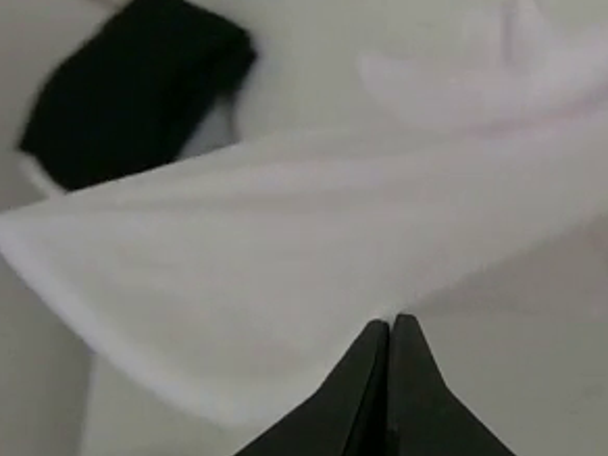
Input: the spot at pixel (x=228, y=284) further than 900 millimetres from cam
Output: No.
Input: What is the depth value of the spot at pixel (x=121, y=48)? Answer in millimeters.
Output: 767
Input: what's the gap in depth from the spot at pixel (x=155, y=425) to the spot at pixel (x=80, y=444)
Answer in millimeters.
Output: 164
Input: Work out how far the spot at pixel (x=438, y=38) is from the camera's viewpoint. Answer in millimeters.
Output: 519
